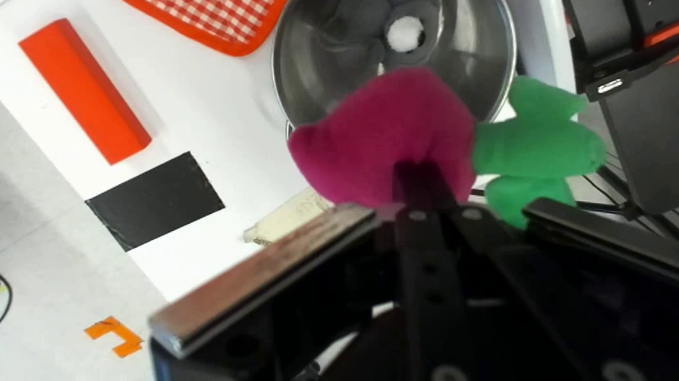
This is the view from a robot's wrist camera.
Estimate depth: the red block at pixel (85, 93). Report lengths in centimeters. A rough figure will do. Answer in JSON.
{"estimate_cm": 30}

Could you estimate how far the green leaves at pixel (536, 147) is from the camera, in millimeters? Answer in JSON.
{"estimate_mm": 164}

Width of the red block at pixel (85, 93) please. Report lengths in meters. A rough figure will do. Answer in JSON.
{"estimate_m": 0.03}

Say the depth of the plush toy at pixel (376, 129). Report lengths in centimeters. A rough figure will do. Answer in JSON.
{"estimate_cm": 16}

